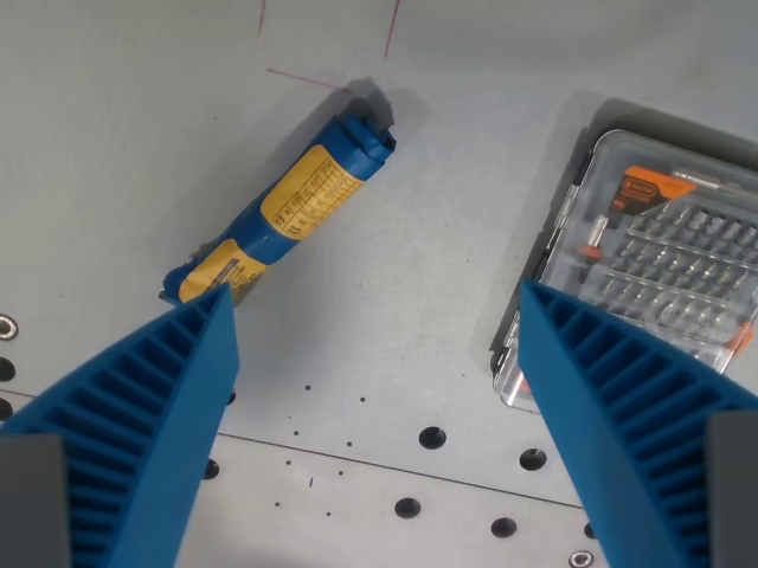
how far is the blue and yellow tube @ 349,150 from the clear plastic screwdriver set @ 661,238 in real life 184 mm.
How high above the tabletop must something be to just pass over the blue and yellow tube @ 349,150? 38 mm.
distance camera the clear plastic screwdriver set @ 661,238 404 mm.
